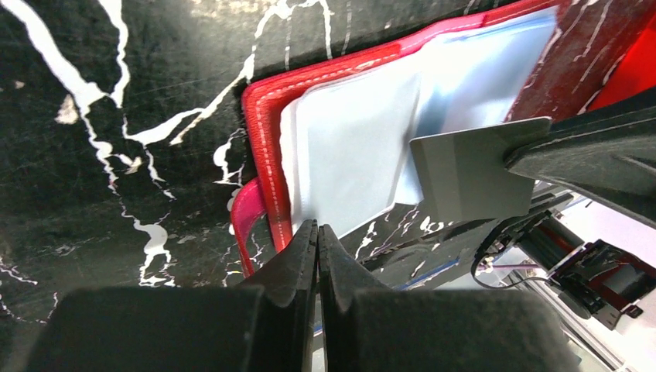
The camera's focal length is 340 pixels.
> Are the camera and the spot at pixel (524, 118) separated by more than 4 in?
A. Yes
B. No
A
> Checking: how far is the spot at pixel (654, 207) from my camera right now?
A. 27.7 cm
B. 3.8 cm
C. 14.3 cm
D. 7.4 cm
C
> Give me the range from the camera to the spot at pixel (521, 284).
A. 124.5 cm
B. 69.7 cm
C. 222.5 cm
B
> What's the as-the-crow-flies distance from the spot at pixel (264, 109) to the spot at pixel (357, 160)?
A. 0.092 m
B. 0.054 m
B
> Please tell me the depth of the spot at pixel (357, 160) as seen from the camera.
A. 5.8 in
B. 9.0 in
A
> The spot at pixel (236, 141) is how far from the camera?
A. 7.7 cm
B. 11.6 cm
B
